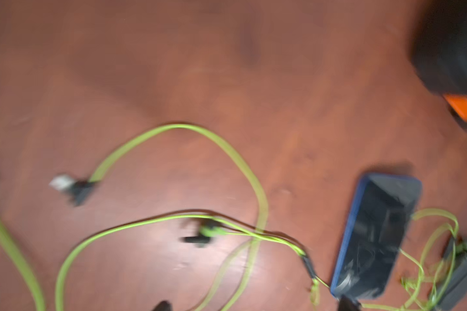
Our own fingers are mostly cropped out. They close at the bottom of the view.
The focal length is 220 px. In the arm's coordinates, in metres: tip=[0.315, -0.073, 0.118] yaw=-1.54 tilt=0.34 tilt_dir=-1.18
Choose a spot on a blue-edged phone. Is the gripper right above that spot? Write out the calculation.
Blue-edged phone: pixel (387, 196)
Spot straight below the gripper: (218, 202)
Gap right in the image ≈ 0.180 m
Gap up in the image ≈ -0.015 m (measured in the arm's xy plane; from this camera angle, the point appears above the landing spot)
Image right, in the arm's axes = (cos(yaw), sin(yaw)) = (cos(-1.54), sin(-1.54)) = (0.031, -1.000)
Image up, in the arm's axes = (-sin(yaw), cos(yaw)) = (1.000, 0.031)
Move = gap right * image right + gap up * image up = 0.180 * (0.031, -1.000) + (-0.015) * (1.000, 0.031) = (-0.009, -0.180) m
New position = tip + move = (0.315, -0.073) + (-0.009, -0.180) = (0.306, -0.253) m
Length of the move = sqrt((-0.009)^2 + (-0.180)^2) = 0.180 m
Lined up (within 0.02 m)? 0.180 >= 0.02, so no
